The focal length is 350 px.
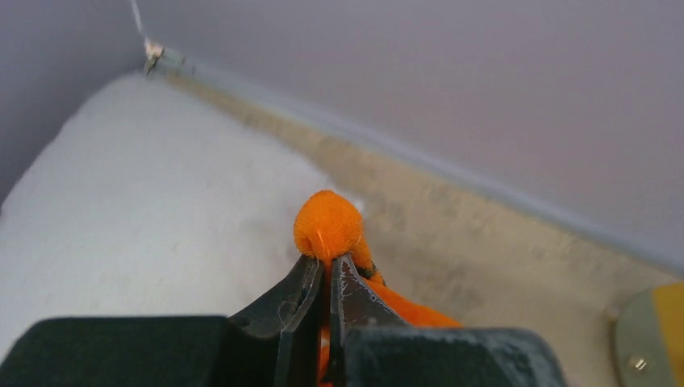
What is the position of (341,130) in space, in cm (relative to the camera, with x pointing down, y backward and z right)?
(-11.7, -60.8, -1.0)

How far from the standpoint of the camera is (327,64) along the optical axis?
50.8 cm

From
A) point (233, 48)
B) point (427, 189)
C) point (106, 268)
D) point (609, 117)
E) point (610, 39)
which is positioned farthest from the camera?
point (427, 189)

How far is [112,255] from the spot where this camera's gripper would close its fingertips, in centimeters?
22.2

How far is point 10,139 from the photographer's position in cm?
38.9

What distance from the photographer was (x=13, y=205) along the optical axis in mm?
299

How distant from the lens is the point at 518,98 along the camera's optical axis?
18.50 inches

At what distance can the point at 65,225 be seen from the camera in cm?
27.9

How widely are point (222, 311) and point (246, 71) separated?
0.411 m

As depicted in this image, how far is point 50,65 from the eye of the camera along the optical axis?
15.89 inches

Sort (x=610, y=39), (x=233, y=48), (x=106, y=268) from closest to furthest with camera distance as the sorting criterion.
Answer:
(x=106, y=268) < (x=610, y=39) < (x=233, y=48)

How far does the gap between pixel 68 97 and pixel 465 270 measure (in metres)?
0.622

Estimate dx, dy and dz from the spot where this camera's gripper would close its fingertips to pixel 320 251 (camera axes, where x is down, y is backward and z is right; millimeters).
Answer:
(-5, 22, -2)

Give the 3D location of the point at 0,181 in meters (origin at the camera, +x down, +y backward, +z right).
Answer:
(-0.018, -0.397, -0.401)

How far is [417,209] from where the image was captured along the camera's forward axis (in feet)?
1.914

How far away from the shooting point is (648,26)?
0.352m

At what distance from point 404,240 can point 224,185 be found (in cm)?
31.2

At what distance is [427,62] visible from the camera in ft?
1.510

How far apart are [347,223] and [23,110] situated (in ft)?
1.523

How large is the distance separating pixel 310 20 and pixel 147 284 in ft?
1.201

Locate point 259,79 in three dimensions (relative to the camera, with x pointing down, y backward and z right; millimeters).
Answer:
(-195, -574, -146)

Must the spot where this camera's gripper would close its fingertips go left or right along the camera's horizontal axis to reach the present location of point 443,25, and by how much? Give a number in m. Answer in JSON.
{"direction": "right", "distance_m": 0.122}

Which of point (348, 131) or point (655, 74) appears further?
point (348, 131)

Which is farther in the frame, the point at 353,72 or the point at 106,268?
the point at 353,72

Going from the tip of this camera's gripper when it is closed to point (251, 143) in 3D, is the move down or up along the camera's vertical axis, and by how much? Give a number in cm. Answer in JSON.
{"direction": "up", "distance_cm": 8.5}

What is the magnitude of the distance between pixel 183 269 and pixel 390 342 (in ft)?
0.981

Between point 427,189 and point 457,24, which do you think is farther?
point 427,189
